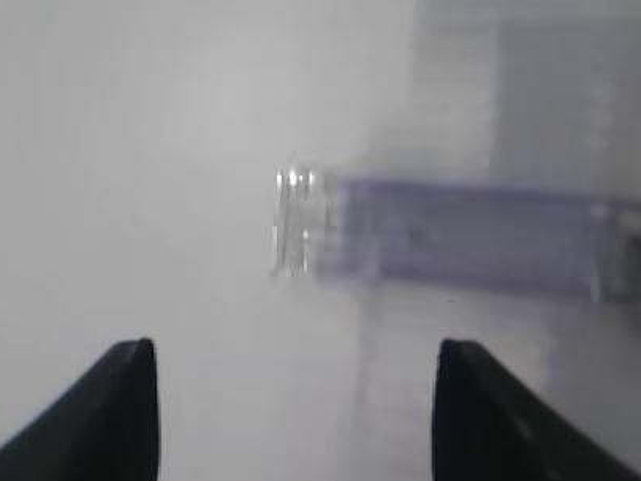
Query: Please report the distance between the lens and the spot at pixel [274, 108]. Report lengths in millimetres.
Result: The camera is 251 mm from the spot at pixel [274, 108].
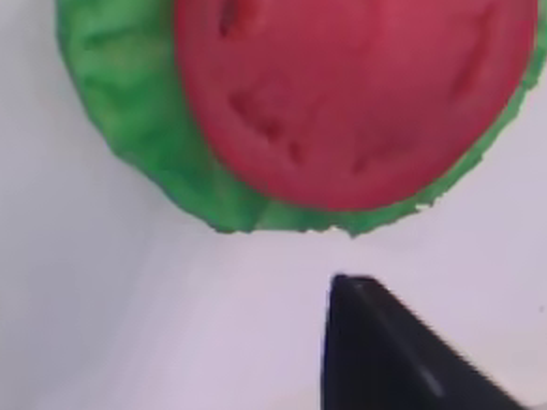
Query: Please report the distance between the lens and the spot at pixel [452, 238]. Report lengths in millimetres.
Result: The camera is 253 mm from the spot at pixel [452, 238].
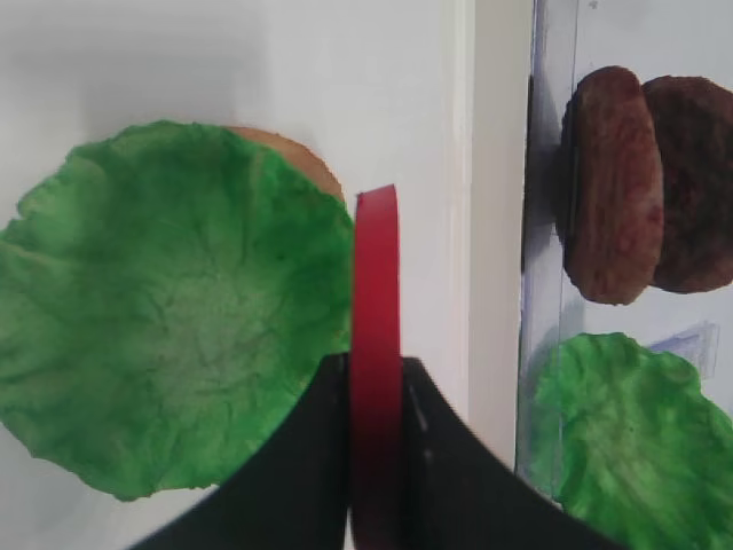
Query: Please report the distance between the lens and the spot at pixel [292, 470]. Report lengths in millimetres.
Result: The camera is 75 mm from the spot at pixel [292, 470].
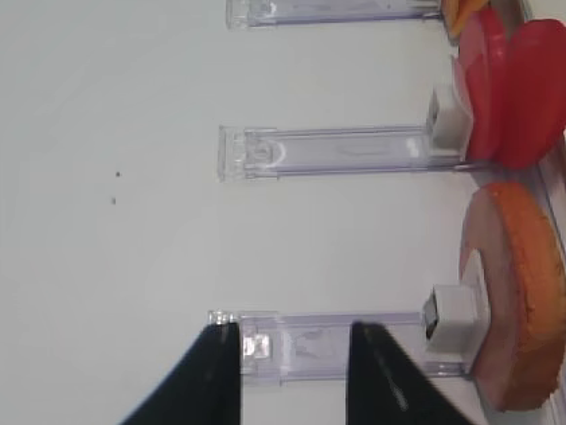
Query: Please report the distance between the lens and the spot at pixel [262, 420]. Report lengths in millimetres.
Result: The camera is 314 mm from the spot at pixel [262, 420].
